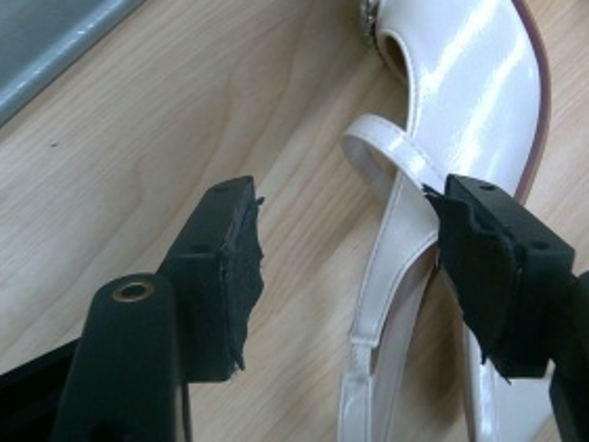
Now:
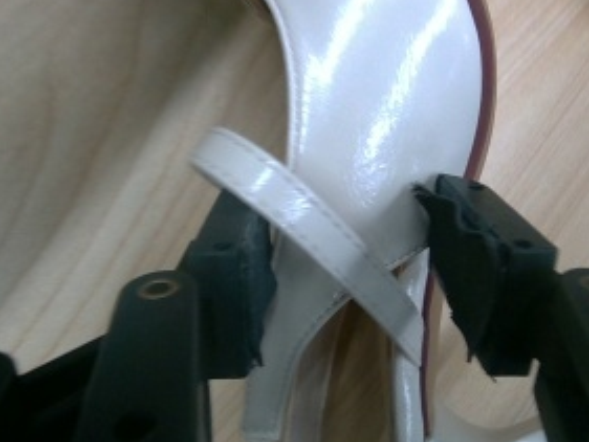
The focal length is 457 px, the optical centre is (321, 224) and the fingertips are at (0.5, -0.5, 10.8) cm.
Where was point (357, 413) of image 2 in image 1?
[432, 366]
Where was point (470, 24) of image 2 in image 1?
[533, 61]
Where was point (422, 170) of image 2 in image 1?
[500, 161]
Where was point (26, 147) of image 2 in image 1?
[208, 135]
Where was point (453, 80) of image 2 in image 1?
[521, 98]
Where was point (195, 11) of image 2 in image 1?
[331, 51]
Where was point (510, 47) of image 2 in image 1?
[565, 89]
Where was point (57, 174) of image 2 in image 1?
[227, 156]
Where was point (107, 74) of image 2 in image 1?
[267, 89]
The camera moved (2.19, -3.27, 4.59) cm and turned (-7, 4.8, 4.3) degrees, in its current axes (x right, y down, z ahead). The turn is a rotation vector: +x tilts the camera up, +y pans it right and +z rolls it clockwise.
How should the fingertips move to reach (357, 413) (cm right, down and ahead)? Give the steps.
Same point in image 1: (432, 366)
Lens distortion: small
With the camera's turn undone = (432, 366) rotated by (7, -4.8, -4.3) degrees = (397, 298)
Shift in y = 298 - 413 = -115 px
Pixels from centre = 298 - 224 = 74 px
Depth = (focal length * move down - pixels from centre * move ahead) / shift = (457 * (-3.27) - 74 * 4.59) / (-115) = (-1494.39 - 339.66) / (-115) = -1834.05 / (-115) = 15.9 cm
Right of the camera = (x - centre x) * depth / focal length = (357 - 321) * 15.9 / 457 = 1.3 cm
Down from the camera = (y - centre y) * depth / focal length = (413 - 224) * 15.9 / 457 = 6.6 cm
Offset = (right, down, depth) - fingertips = (1.3, 6.6, 15.9) - (0.5, -0.5, 10.8) = (0.8, 7.1, 5.1) cm
Would the fingertips close on that exact spot? no
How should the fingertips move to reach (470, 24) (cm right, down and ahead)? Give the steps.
Same point in image 1: (533, 61)
Lens distortion: small
With the camera's turn undone = (533, 61) rotated by (7, -4.8, -4.3) degrees = (483, -13)
Shift in y = -13 - 24 = -37 px
Pixels from centre = -13 - 224 = -237 px
Depth = (focal length * move down - pixels from centre * move ahead) / shift = (457 * (-3.27) - (-237) * 4.59) / (-37) = (-1494.39 - (-1087.83)) / (-37) = -406.56 / (-37) = 11.0 cm
Right of the camera = (x - centre x) * depth / focal length = (470 - 321) * 11.0 / 457 = 3.6 cm
Down from the camera = (y - centre y) * depth / focal length = (24 - 224) * 11.0 / 457 = -4.8 cm
Offset = (right, down, depth) - fingertips = (3.6, -4.8, 11.0) - (0.5, -0.5, 10.8) = (3.1, -4.3, 0.2) cm
Would the fingertips close on that exact spot? no
